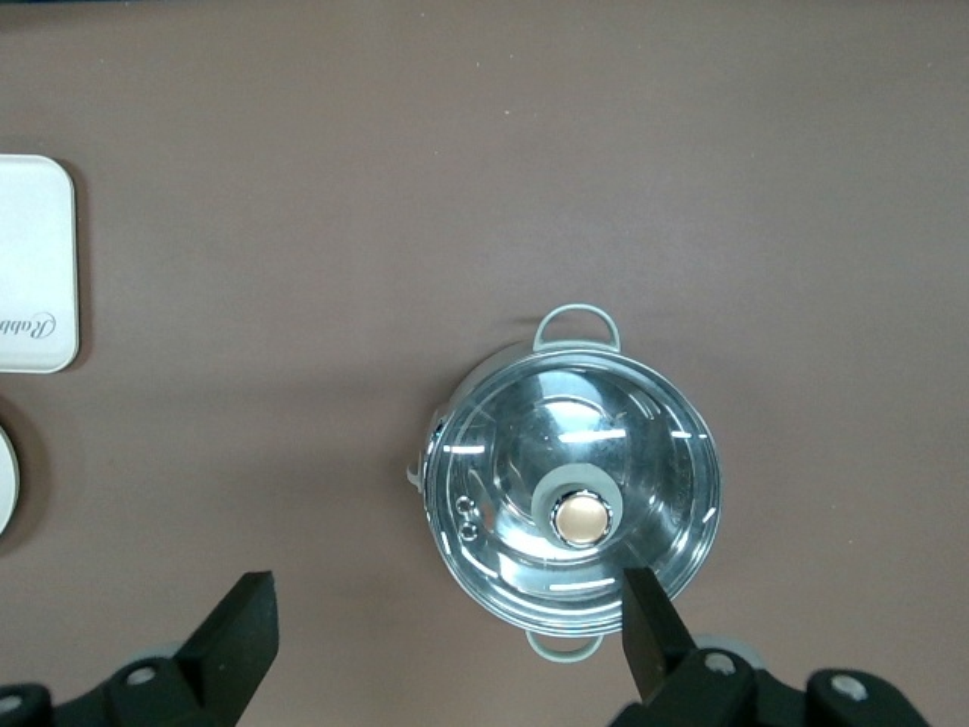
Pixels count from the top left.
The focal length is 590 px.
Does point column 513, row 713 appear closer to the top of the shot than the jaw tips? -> no
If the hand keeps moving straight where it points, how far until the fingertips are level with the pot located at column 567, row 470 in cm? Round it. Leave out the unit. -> 28
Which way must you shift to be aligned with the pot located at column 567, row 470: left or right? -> right
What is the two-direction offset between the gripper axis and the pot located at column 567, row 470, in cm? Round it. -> 7 right, 5 down
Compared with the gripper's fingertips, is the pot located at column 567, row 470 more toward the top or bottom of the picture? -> top
